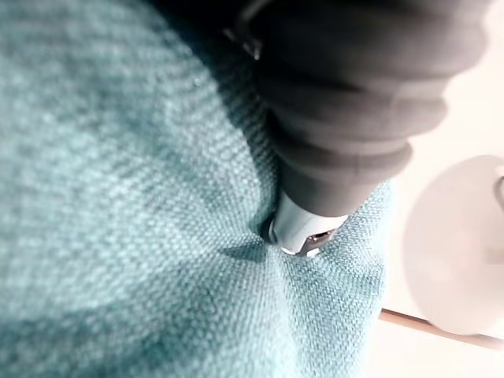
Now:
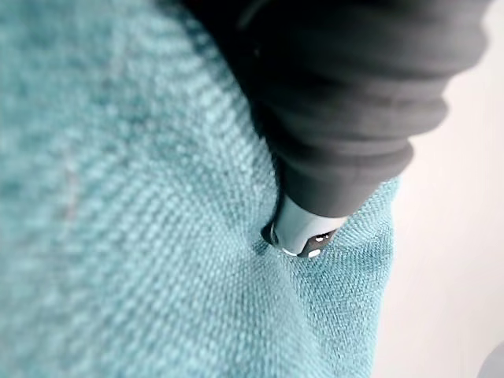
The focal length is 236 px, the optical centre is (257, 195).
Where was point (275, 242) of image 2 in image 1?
on the gripper
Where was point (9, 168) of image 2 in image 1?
out of view
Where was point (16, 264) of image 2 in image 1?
out of view
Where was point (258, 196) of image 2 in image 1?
moved
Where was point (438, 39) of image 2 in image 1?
moved
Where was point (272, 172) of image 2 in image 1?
moved
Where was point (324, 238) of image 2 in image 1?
on the gripper
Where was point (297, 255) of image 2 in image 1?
on the gripper
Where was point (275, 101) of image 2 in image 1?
on the gripper
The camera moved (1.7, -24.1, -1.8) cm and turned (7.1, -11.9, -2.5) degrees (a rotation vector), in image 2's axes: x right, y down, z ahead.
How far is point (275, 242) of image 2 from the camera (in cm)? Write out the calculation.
In image 1: it moves with the camera, so can't triangulate
Estimated depth ≈ 9.0 cm
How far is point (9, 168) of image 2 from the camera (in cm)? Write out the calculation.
In image 1: out of view, so can't triangulate
Estimated depth ≈ 3.5 cm
